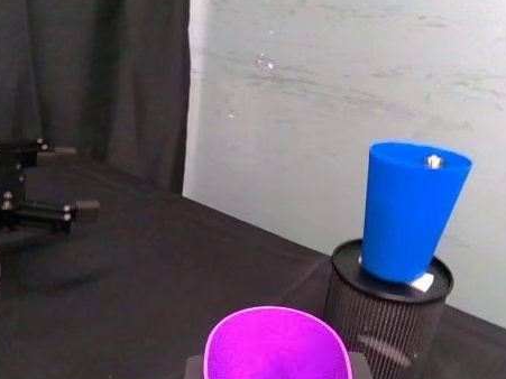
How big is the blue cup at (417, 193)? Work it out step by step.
True span ~ 9.4 cm
Opposite edges: (411, 281), (421, 144)
Span in pixels = sqrt((421 - 411)**2 + (281 - 144)**2) = 137 px
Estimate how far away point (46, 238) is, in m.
0.509
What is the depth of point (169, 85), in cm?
92.3
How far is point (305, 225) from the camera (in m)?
0.909
